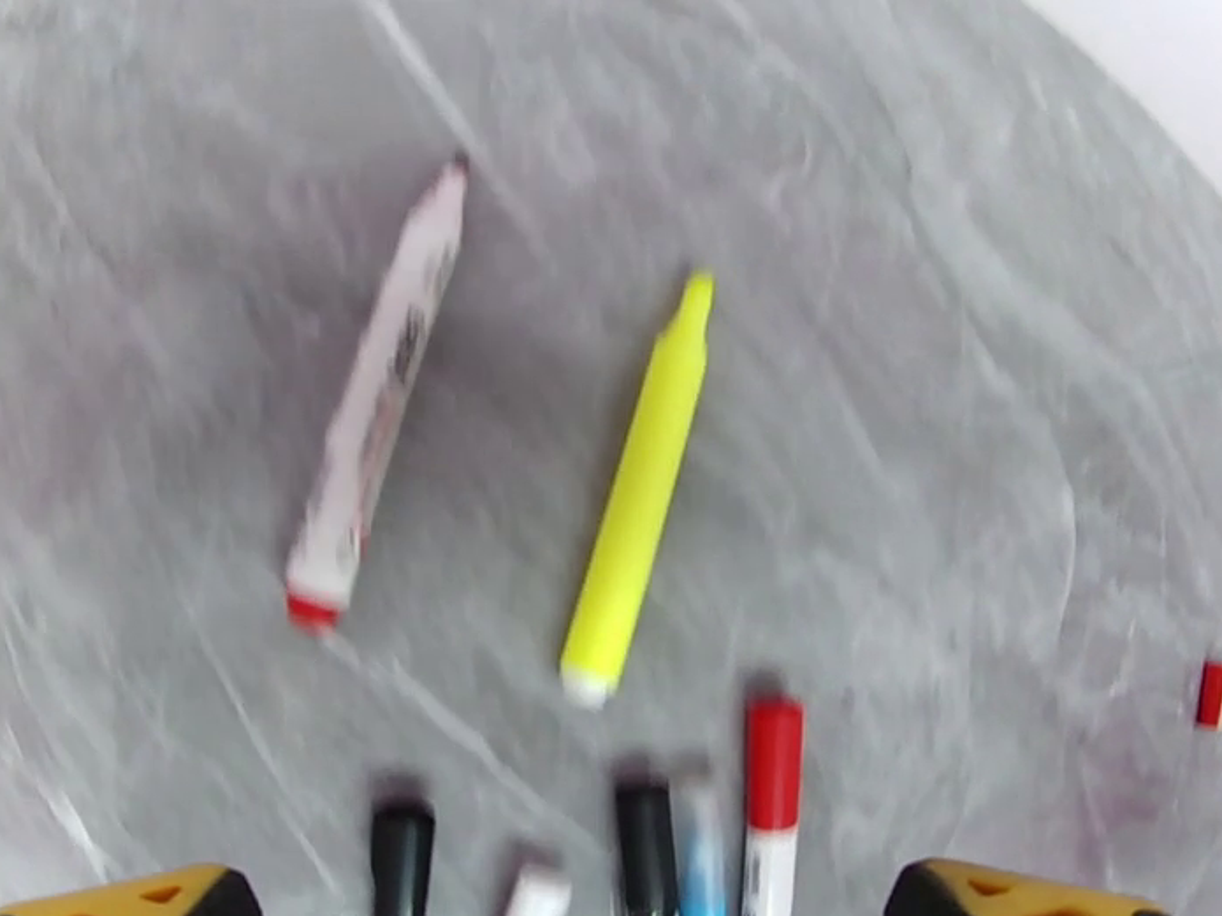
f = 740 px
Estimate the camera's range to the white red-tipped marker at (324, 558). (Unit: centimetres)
~16.7 centimeters
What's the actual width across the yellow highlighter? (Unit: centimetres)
~1.6 centimeters
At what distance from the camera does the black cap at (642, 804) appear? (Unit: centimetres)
~18.9 centimeters
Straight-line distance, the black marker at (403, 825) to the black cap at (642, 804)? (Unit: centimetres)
~6.3 centimeters
